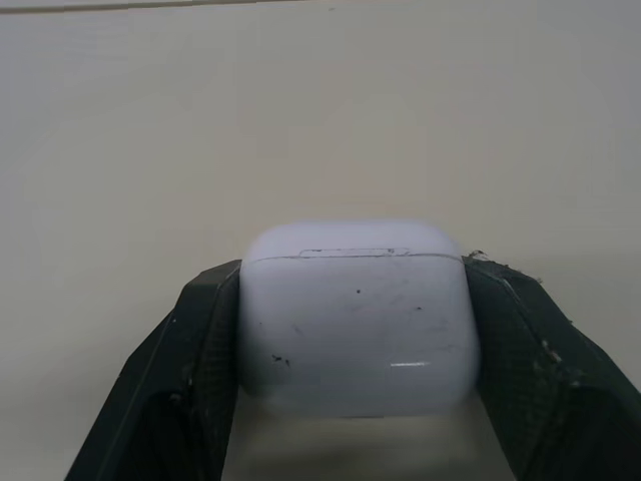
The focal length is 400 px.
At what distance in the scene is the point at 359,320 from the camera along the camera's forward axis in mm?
76

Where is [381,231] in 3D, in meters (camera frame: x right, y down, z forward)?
(0.013, -0.002, 0.087)

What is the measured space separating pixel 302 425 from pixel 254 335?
2.7 centimetres

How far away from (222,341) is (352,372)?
0.97 inches

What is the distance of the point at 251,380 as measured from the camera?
78mm

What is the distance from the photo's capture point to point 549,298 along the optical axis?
6.9cm

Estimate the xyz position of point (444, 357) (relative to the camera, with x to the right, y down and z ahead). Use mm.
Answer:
(23, 22, 76)

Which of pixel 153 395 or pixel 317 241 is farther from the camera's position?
pixel 317 241

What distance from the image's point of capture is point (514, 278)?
0.075 metres

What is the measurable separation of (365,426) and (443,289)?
3.6 centimetres

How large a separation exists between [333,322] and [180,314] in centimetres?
2.8

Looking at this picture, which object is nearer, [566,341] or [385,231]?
[566,341]

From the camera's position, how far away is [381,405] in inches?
2.98

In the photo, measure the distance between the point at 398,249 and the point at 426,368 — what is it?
0.024 meters

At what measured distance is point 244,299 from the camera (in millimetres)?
81

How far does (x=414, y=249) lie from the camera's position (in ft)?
0.275

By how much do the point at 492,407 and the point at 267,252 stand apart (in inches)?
2.09

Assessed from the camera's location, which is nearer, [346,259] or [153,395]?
[153,395]

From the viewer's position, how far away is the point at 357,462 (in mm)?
86

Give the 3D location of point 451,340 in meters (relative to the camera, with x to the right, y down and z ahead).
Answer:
(0.025, 0.019, 0.078)

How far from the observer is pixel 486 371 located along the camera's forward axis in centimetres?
7.9
